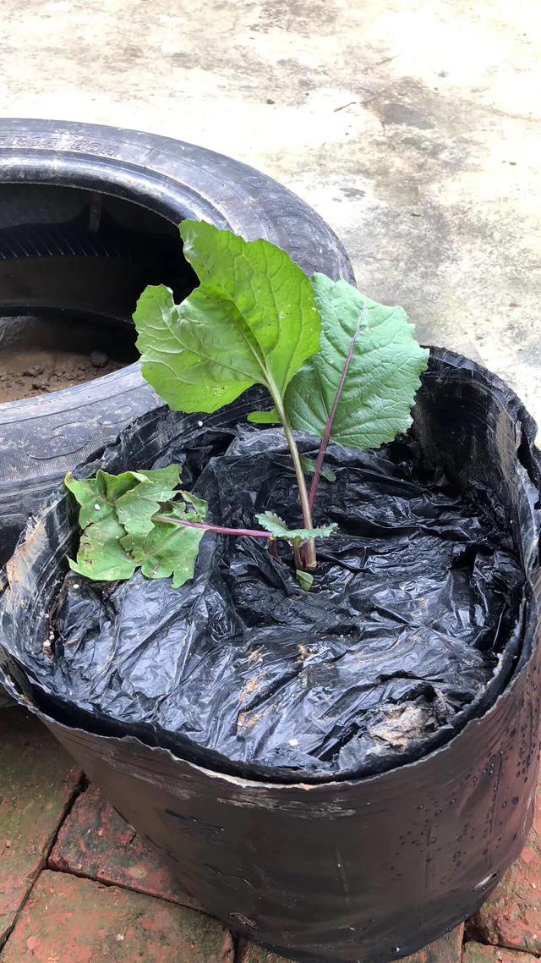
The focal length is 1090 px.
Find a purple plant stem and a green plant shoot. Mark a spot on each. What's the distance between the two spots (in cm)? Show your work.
Purple plant stem: at (331, 419), depth ≈ 68.5 cm
Green plant shoot: at (227, 356), depth ≈ 64.0 cm
Gap in the image plane ≈ 7.2 cm
Depth gap = 68.5 - 64.0 = 4.5 cm
Total distance = √(gap in the image plane² + depth gap²) = √(7.2² + 4.5²) = 8.5 cm
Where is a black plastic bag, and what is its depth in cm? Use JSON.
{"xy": [297, 641], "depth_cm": 65.5}
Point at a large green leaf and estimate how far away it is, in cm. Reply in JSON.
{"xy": [226, 322], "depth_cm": 62.4}
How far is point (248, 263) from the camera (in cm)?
59.5
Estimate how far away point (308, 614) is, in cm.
67.8
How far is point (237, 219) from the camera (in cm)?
87.4
